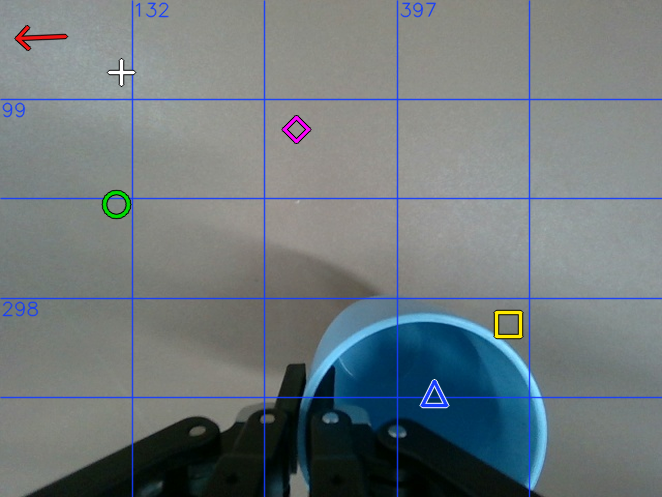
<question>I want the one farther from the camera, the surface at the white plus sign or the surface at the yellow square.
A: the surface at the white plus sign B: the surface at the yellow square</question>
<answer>B</answer>
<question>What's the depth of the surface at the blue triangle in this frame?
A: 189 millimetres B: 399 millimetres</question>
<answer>A</answer>
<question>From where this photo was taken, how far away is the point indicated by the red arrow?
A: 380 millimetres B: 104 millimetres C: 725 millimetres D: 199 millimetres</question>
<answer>D</answer>
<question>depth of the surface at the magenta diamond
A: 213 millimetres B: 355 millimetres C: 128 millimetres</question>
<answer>A</answer>
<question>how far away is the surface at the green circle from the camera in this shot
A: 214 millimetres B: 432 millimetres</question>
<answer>A</answer>
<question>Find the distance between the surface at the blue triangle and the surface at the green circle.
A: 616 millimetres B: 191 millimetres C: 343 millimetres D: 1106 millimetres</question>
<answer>B</answer>
